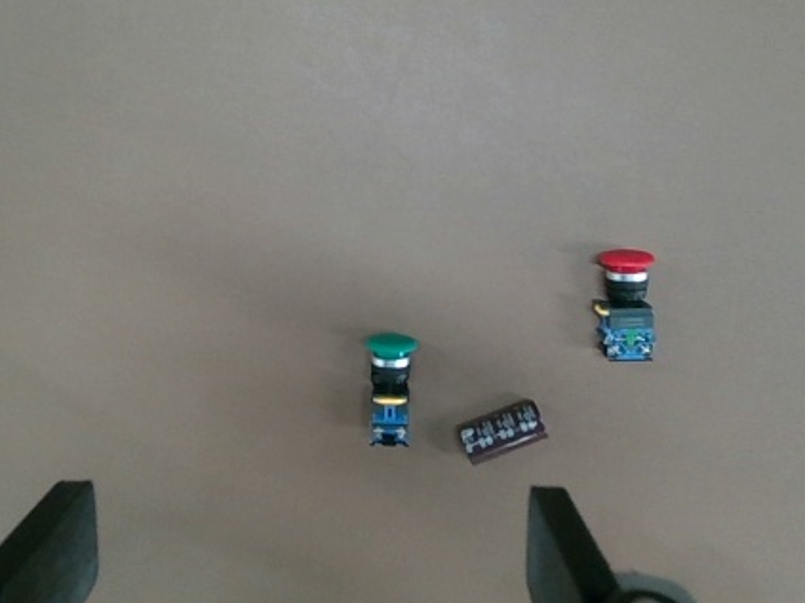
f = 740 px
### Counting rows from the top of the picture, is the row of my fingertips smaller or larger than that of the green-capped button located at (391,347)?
larger

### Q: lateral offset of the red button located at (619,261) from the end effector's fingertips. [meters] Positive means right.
0.20

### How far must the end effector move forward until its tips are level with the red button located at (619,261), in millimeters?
368

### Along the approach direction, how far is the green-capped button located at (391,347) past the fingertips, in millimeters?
373

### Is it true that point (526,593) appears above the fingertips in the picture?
no

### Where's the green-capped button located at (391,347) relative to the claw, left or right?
right

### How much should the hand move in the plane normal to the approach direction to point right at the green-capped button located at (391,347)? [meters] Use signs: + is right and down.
[0.03, 0.06]

